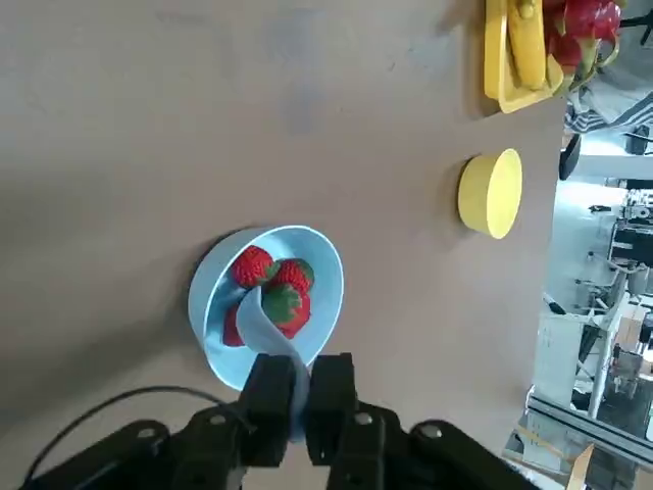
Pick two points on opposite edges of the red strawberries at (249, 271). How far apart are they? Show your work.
Actual size ≈ 2.9 cm
Opposite edges: (237, 284), (267, 254)
Apparent size = √((267 − 237)² + (284 − 254)²) = 42 px
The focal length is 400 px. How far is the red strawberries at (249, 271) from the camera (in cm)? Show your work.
Distance from the camera = focal length × actual size / apparent size = 400 × 2.9 / 42 = 27.6 cm
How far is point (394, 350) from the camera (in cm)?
48.4
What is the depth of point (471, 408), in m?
0.731
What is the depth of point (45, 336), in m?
0.213
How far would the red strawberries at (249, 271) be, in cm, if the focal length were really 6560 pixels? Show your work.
Distance from the camera = focal length × actual size / apparent size = 6560 × 2.9 / 42 = 453.0 cm
